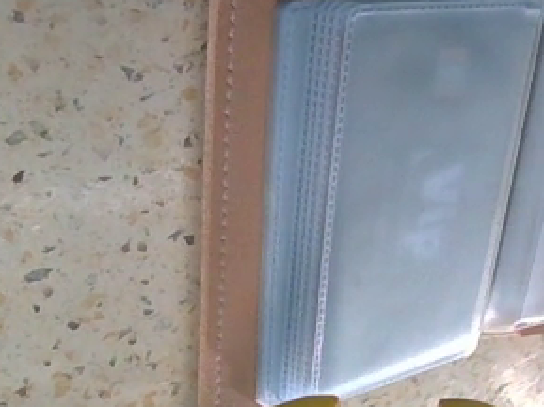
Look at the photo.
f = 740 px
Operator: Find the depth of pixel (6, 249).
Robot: 137mm
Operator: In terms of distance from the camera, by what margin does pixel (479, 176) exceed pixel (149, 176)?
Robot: 23mm
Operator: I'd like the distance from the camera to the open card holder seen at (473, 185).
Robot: 168mm
